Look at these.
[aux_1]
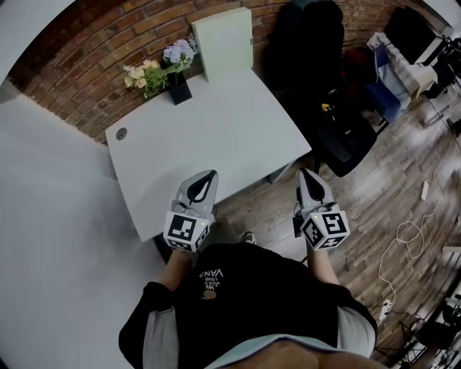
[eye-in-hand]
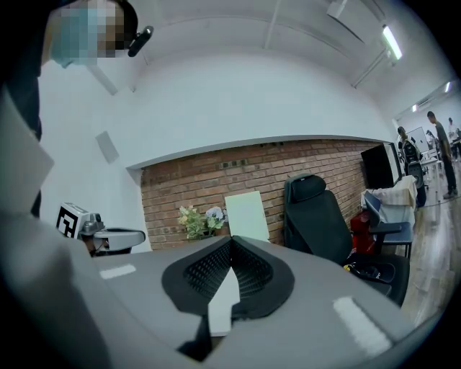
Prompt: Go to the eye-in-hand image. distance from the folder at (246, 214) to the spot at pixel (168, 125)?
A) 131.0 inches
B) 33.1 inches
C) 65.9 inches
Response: B) 33.1 inches

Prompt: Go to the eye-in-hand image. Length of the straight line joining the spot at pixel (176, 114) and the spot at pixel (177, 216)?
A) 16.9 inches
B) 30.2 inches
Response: B) 30.2 inches

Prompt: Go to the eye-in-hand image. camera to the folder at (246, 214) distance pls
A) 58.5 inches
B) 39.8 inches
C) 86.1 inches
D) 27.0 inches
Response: D) 27.0 inches

